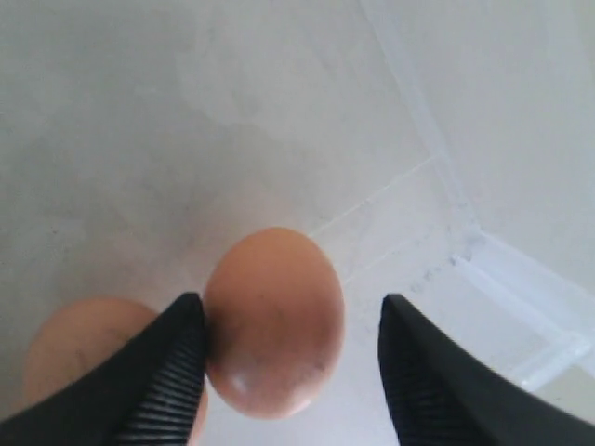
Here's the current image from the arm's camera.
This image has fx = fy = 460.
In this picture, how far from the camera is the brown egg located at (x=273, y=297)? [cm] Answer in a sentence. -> I'd estimate 11.7 cm.
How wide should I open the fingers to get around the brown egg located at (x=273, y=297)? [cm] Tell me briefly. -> Probably around 3.7 cm.
